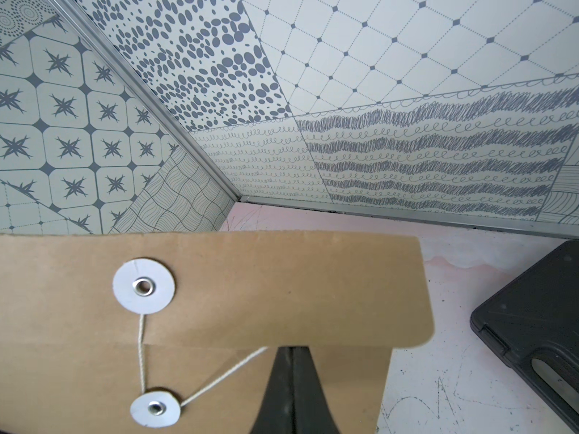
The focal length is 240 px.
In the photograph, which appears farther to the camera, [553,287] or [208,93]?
[208,93]

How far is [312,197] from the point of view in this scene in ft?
2.33

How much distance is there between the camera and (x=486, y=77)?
311 mm

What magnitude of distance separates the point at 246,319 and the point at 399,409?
1.413ft

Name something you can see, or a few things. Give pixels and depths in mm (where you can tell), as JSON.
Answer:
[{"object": "thin white string", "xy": [222, 378]}, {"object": "black plastic case", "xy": [565, 322], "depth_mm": 311}]

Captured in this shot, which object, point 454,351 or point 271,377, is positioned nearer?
point 271,377

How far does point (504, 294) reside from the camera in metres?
0.35

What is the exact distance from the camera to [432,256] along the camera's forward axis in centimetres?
48.5

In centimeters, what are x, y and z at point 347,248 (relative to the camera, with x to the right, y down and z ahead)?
(2.0, 1.0, 8.5)

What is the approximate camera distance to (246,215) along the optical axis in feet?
2.65

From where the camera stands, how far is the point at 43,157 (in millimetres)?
496

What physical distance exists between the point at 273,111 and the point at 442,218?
42.3 cm

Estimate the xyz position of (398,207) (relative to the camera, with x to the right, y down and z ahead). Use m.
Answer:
(0.262, -0.021, 0.585)

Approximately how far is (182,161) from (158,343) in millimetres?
738

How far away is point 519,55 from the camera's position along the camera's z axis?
28.1cm

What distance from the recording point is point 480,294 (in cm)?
41.9

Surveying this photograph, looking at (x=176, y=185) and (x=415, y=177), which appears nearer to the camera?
(x=415, y=177)

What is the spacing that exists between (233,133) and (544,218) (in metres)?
0.67
